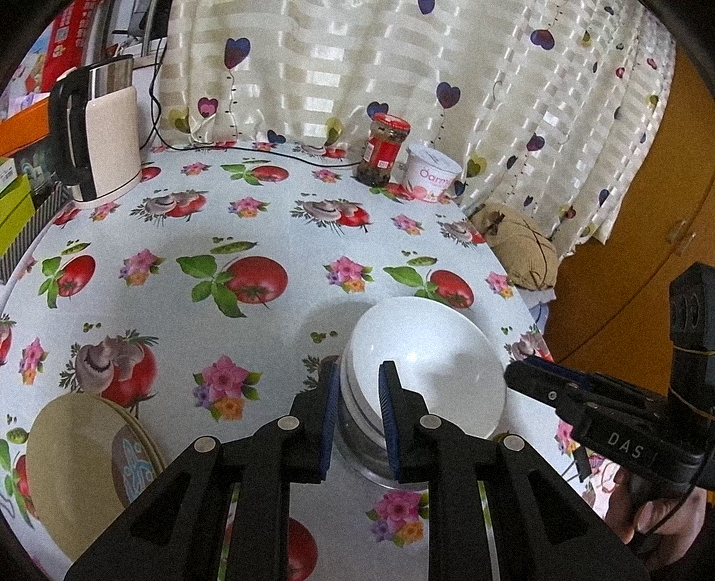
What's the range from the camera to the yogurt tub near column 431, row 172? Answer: 44.8 centimetres
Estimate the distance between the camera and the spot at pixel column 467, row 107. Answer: 43.5 centimetres
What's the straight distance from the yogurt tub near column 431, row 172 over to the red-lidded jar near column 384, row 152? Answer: 9.4 centimetres
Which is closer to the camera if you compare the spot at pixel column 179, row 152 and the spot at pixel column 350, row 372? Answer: the spot at pixel column 350, row 372
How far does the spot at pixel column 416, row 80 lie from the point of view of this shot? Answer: 42.7 centimetres
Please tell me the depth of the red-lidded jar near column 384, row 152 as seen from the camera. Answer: 42.5 centimetres
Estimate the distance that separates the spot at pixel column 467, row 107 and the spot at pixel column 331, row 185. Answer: 34.5 centimetres
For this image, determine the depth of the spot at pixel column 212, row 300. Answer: 24.3 centimetres
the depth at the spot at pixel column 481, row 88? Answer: 38.5 centimetres
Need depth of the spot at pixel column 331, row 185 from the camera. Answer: 44.5 centimetres
